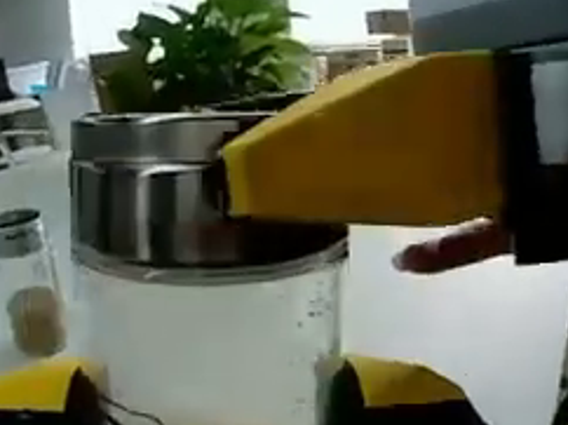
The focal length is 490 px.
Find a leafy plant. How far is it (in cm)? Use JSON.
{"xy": [203, 52], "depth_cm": 91.0}
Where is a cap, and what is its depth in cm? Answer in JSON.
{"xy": [184, 193], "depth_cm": 7.3}
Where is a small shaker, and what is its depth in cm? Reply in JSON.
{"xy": [26, 282], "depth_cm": 38.2}
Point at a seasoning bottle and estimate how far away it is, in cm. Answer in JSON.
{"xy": [214, 386], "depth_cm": 7.7}
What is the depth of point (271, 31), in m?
0.941
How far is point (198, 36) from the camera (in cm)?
92.2
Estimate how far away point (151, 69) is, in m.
1.016
